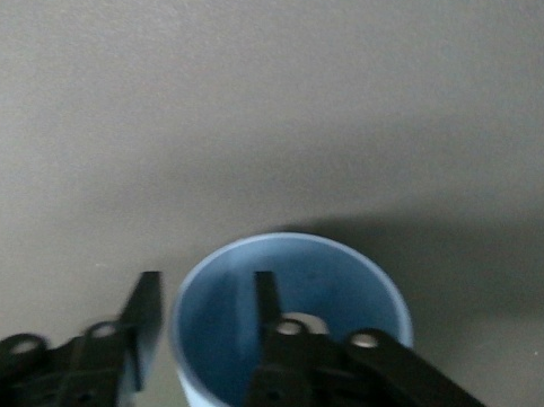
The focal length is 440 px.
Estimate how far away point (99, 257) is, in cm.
25.1
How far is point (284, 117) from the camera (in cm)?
17.1
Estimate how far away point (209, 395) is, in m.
0.125
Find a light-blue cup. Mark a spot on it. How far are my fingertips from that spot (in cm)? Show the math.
Where the fingertips would meet: at (207, 315), depth ≈ 16.4 cm
Light-blue cup: at (327, 281), depth ≈ 17.1 cm
Forward = object depth - fingertip depth = 17.1 - 16.4 = 0.7 cm
Right of the fingertips ≈ 4.7 cm
Down from the fingertips ≈ -1.1 cm
Distance = √(forward² + right² + down²) = √(0.7² + 4.7² + (-1.1)²) = 4.9 cm
